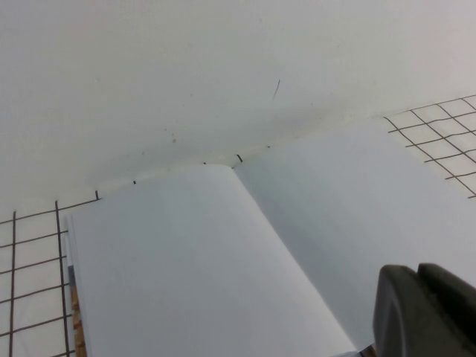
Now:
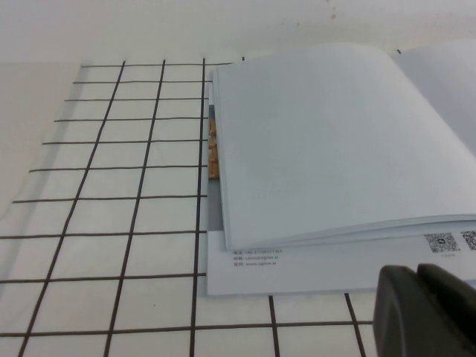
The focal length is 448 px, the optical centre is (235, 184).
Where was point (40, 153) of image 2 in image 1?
out of view
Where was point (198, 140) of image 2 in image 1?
[62, 318]
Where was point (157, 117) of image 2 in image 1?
[16, 296]
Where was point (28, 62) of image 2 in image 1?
out of view
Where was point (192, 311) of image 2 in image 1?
out of view
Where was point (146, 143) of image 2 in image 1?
[8, 335]
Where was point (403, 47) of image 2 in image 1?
[243, 152]
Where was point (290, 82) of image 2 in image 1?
[144, 224]
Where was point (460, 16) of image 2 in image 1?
[284, 118]
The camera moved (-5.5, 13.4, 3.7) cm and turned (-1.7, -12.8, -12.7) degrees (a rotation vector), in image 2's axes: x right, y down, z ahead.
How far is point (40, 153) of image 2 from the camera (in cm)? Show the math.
Same point in image 1: out of view, so can't triangulate
Estimated depth: about 43.7 cm
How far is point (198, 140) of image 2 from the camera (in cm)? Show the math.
Same point in image 1: (62, 318)
Lens distortion: small
With the camera's turn undone = (62, 318) rotated by (1.7, 12.8, 12.7) degrees = (148, 268)
Shift in y = 268 - 140 = 128 px
Pixels from centre = 268 - 184 = 84 px
Depth = (focal length * move down - pixels from centre * move ahead) / shift = (448 * 13.4 - 84 * 3.7) / 128 = (6003.2 - 310.8) / 128 = 5692.4 / 128 = 44.5 cm
